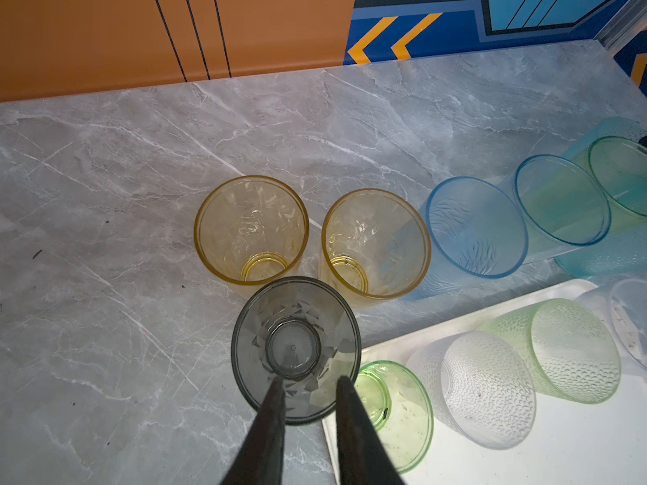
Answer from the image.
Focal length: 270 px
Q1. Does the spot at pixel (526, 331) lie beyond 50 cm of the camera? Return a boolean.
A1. false

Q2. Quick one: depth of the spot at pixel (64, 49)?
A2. 35 cm

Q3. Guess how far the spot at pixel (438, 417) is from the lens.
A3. 23 cm

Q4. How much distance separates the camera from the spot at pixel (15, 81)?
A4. 37 cm

